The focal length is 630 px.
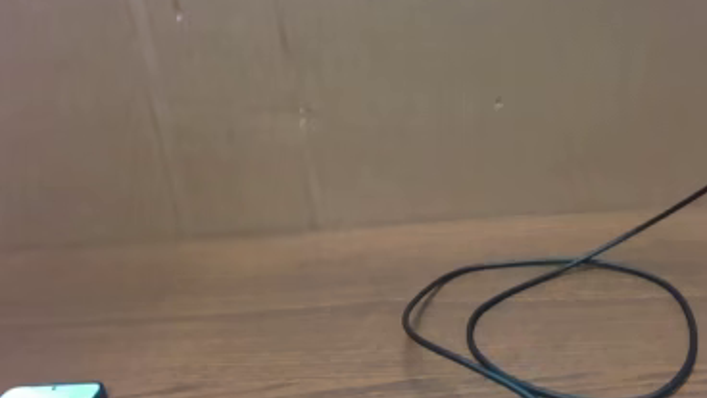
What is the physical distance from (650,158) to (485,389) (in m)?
0.319

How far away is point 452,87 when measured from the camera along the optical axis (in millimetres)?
584

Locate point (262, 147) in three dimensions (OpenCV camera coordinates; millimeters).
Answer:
(-89, -51, 639)

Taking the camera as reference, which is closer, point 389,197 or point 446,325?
point 446,325

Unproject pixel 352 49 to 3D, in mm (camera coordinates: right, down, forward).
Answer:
(1, -137, 589)

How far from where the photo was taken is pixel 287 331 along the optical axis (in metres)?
0.479

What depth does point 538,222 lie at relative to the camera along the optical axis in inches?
23.23

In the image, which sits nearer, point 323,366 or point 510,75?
point 323,366

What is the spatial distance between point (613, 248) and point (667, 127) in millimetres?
134

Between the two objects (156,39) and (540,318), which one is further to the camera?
(156,39)

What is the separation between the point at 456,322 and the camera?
45.2cm

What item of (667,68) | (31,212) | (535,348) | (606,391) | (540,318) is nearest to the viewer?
(606,391)

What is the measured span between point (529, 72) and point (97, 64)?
41.5 cm

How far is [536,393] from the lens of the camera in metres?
0.365

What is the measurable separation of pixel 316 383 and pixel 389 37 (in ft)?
1.056

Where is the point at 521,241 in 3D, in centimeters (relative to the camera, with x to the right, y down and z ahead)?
(15.5, 3.9, 56.0)

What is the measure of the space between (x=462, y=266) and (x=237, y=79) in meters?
0.280

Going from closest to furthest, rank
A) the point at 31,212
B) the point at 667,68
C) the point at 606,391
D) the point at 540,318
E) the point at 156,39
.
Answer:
1. the point at 606,391
2. the point at 540,318
3. the point at 667,68
4. the point at 156,39
5. the point at 31,212

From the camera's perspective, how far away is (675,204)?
1.875 ft

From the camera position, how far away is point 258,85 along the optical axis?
2.030ft

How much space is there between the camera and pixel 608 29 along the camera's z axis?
539mm

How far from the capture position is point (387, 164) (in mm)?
621

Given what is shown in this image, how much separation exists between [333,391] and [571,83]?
1.156 ft
